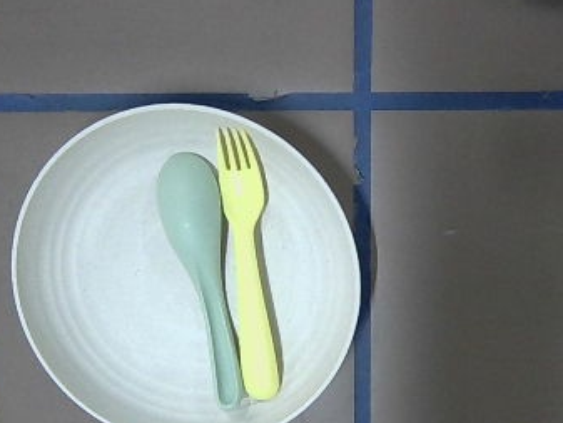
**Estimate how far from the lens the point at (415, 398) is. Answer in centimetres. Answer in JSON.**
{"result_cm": 45.8}

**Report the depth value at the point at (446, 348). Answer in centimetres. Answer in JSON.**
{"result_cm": 45.0}

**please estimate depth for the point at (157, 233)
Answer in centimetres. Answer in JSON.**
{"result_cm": 46.6}

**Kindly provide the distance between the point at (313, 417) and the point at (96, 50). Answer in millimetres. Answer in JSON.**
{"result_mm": 246}

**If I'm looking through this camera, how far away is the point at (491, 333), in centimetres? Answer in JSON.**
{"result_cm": 44.3}

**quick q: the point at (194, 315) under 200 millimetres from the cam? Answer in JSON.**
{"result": false}

